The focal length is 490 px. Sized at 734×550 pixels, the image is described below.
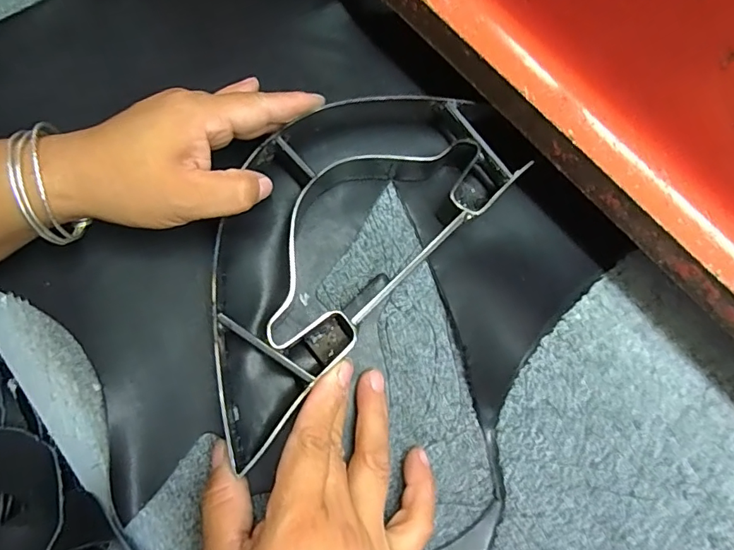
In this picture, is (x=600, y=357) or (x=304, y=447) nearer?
(x=304, y=447)

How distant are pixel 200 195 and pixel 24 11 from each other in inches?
8.75

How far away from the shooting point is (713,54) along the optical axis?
0.21 metres

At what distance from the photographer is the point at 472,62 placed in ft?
0.91

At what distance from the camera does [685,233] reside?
25.4cm

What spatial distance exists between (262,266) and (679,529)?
10.61 inches

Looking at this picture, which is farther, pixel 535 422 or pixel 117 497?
pixel 535 422

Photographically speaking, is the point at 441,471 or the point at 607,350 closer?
the point at 441,471

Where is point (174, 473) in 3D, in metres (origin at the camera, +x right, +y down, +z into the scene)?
(-0.105, 0.106, 0.258)

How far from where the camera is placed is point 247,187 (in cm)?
25.5

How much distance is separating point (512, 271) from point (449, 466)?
0.12m

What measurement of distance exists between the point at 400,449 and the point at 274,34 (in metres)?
0.29

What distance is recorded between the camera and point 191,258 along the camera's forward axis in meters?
0.29

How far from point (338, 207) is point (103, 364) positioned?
0.17 metres

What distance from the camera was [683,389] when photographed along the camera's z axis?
12.08 inches

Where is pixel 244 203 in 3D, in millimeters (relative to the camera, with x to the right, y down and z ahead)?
(-67, -39, 257)

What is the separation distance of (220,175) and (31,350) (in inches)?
5.90

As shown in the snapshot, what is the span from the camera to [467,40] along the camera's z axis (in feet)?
0.88

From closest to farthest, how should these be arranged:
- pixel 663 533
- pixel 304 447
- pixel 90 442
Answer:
pixel 304 447 < pixel 90 442 < pixel 663 533

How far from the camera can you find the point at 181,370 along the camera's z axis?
0.890 feet

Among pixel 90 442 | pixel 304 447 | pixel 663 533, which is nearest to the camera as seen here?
pixel 304 447

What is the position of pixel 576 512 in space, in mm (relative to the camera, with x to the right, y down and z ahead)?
(111, 127, 283)

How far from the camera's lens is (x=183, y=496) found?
0.26m
